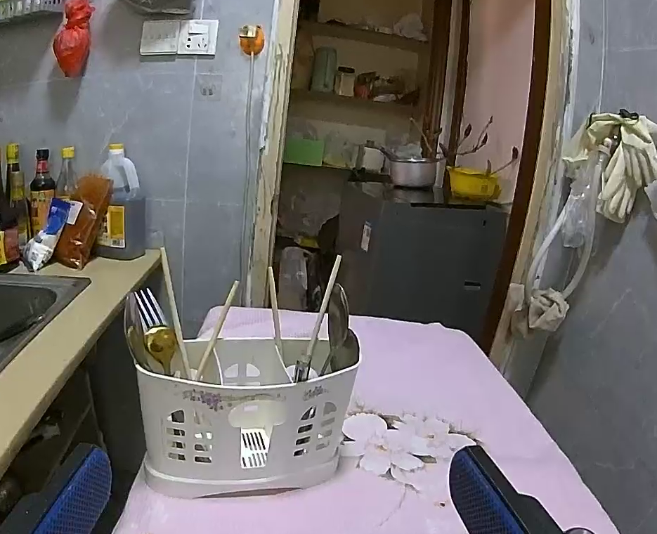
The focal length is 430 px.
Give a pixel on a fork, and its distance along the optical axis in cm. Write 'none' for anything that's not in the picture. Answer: column 146, row 307, 33.6 centimeters
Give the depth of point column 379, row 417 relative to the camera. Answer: 48.3 centimeters
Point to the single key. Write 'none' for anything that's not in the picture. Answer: none
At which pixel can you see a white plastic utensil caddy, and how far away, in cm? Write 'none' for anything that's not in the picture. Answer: column 247, row 425, 31.8 centimeters
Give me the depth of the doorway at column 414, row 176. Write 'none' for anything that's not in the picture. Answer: 168.2 centimeters
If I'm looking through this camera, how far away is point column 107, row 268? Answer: 81.2 centimeters
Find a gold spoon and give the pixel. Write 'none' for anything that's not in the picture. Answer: column 159, row 345
